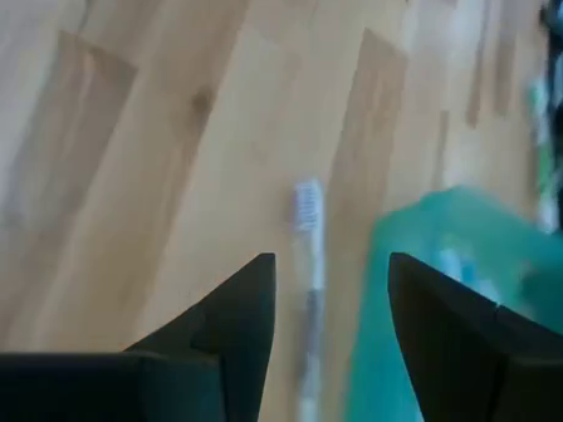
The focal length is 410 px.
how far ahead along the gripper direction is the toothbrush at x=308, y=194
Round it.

14 centimeters.

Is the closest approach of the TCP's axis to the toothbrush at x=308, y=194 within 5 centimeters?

Yes.

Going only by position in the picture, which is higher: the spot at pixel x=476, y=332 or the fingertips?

The fingertips.

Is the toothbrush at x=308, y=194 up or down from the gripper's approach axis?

Down.

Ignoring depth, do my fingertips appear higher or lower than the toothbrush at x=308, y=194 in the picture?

Lower.

